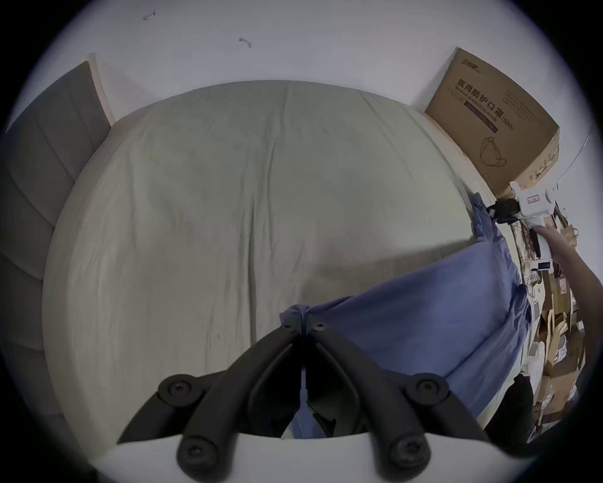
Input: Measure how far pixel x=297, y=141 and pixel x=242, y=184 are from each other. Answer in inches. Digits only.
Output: 5.6
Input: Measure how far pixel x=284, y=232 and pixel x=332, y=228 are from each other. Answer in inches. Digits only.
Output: 2.4
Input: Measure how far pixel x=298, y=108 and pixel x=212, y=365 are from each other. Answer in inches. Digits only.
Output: 20.6
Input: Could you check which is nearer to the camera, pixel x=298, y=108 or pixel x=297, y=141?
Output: pixel x=297, y=141
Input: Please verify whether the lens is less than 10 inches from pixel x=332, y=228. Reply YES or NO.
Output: YES.
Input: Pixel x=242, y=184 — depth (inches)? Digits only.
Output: 9.2
